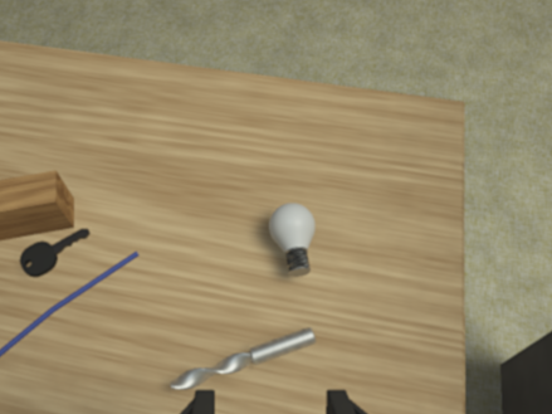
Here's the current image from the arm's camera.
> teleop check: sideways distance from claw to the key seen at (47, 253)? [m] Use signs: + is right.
-0.117
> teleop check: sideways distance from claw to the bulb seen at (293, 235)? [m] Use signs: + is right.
0.020
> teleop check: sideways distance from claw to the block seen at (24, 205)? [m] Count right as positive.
-0.123
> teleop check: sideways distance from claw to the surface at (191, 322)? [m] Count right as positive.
-0.033
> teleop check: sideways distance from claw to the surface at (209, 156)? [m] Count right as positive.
-0.027
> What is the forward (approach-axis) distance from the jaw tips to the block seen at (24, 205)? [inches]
5.4
